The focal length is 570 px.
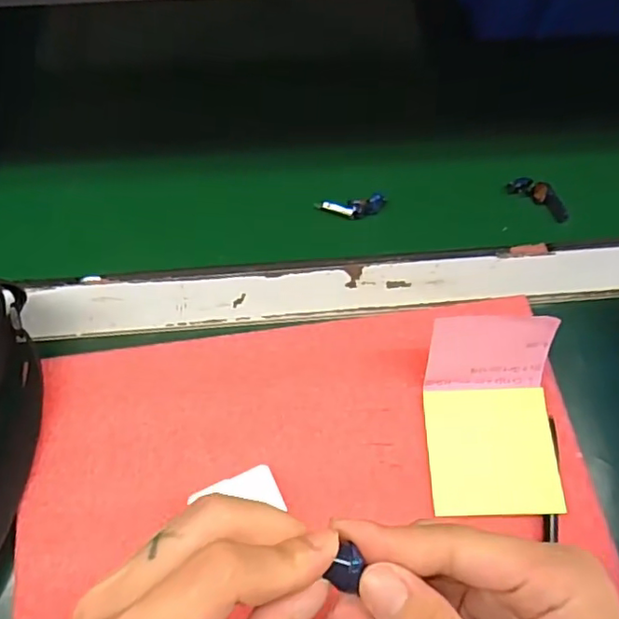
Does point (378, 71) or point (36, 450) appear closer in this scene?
point (36, 450)

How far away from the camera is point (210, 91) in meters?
0.992

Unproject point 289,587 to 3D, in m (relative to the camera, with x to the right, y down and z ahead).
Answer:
(-0.007, 0.092, 0.191)

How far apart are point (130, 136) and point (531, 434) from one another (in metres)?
0.858

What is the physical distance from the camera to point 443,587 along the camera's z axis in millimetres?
229

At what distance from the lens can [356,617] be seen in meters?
0.209

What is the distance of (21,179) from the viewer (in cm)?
66.4

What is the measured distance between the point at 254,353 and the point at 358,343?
0.232 ft

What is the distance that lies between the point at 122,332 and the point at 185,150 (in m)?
0.712

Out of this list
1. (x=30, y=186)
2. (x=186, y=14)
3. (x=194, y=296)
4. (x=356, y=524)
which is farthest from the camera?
(x=186, y=14)

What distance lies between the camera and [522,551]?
0.200 meters

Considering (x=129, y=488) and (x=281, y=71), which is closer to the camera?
(x=129, y=488)

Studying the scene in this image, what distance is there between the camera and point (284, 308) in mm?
413

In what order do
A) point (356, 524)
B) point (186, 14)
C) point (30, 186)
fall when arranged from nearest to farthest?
point (356, 524)
point (30, 186)
point (186, 14)

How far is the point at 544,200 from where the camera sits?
17.74 inches

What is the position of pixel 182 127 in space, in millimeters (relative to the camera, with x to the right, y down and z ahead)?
(-224, -321, 1009)

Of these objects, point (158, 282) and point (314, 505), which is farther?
point (158, 282)

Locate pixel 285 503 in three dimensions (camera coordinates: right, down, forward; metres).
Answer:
(-0.014, 0.117, 0.346)

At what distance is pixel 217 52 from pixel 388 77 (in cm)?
29.0

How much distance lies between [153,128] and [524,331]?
0.833 metres

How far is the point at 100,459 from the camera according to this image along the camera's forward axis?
1.162 feet

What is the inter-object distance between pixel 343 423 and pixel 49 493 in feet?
0.601

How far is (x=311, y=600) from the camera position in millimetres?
206
